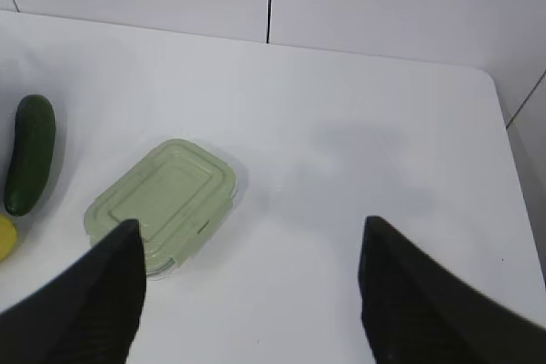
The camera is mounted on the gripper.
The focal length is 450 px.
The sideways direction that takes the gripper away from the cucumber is right.
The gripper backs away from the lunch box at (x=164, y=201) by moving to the right.
